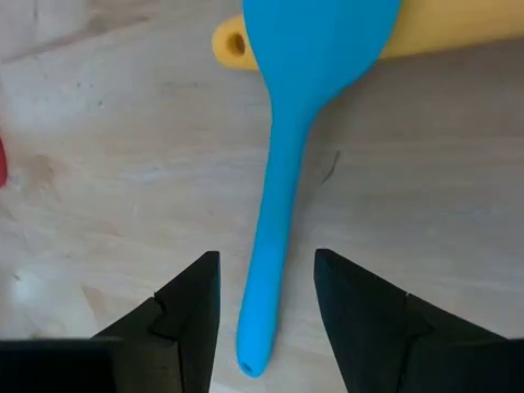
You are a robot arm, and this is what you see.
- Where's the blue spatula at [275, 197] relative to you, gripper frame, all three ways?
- 0.3 centimetres to the right, 2.1 centimetres up and 0.2 centimetres forward from the fingertips.
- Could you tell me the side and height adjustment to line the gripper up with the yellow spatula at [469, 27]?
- 3.6 centimetres to the right and 6.4 centimetres up should do it.
